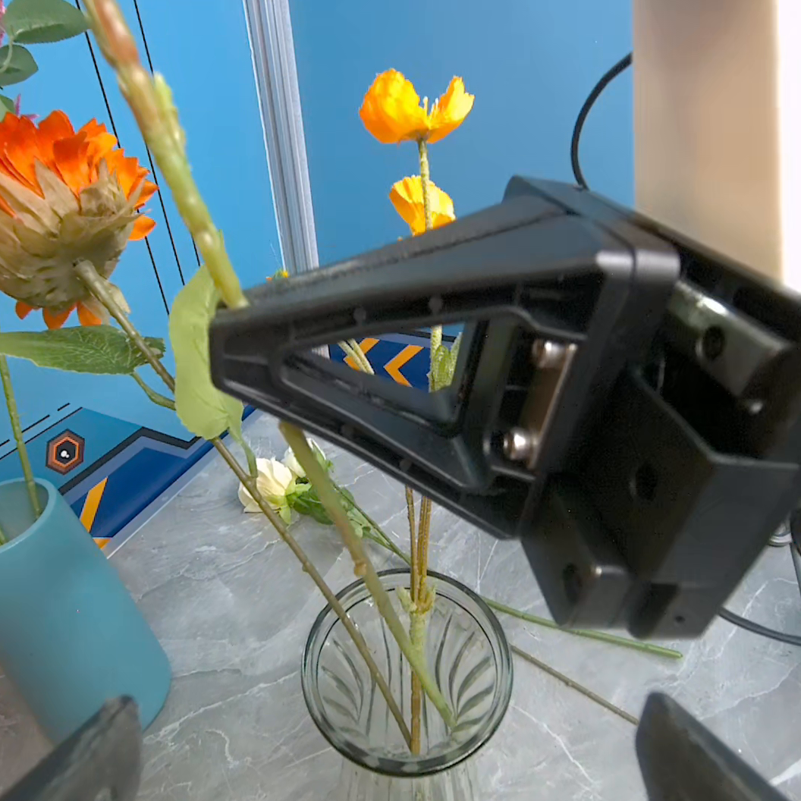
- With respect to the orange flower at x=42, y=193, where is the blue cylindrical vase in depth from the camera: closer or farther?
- farther
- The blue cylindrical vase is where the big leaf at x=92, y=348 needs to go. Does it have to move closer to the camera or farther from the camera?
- farther
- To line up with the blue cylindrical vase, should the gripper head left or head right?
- left
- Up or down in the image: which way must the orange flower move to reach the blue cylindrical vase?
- down
